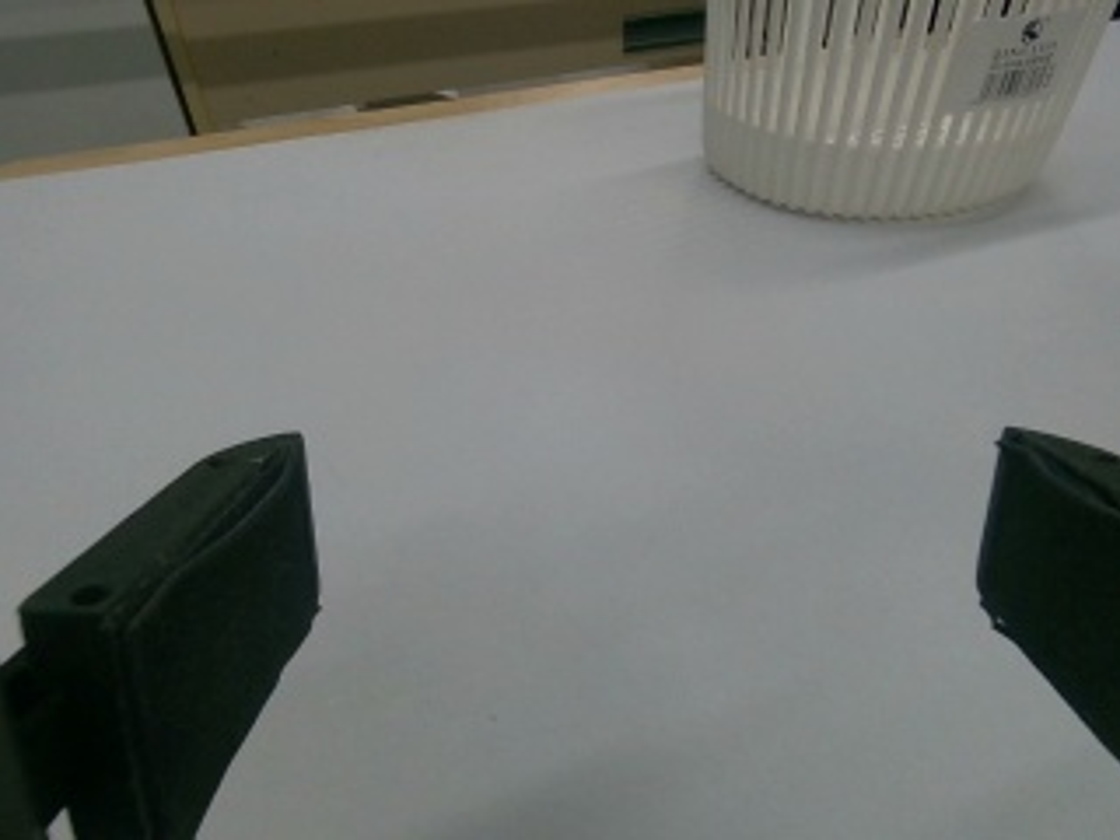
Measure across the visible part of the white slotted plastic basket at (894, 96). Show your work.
Physical size: about 13.7 cm
Edges: (705, 110), (1069, 110)
Size in pixels = 1069 - 705 = 364 px
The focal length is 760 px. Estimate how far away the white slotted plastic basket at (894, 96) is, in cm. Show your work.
Distance = focal length * physical size / size in pixels = 760 * 13.7 / 364 = 28.6 cm
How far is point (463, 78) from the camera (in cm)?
141.6
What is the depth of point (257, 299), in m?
0.264
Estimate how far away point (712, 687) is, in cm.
14.7
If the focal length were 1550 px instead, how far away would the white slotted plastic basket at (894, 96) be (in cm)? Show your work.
Distance = focal length * physical size / size in pixels = 1550 * 13.7 / 364 = 58.3 cm
